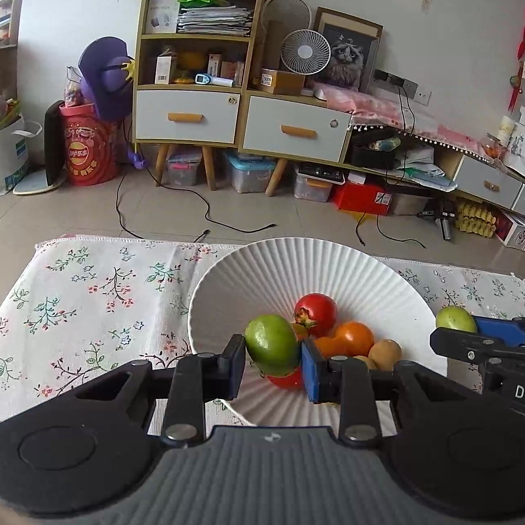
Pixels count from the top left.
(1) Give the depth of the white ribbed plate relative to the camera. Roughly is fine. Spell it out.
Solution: twenty-seven centimetres
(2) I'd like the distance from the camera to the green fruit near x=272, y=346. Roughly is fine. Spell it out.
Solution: fourteen centimetres
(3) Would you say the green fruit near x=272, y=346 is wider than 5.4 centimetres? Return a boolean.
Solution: false
